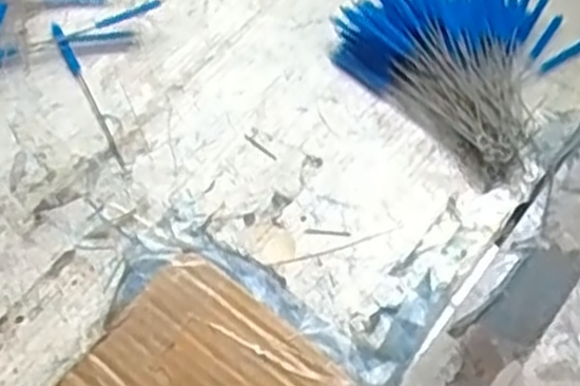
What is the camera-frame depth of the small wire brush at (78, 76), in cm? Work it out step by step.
Edges: (53, 22), (123, 173)
Actual size across the view ~ 10.2 cm
Size in the image = sqrt((123 - 53)**2 + (173 - 22)**2) = 166 px
Focal length ~ 840 px
Depth = focal length * actual size / size in the image = 840 * 10.2 / 166 = 51.6 cm
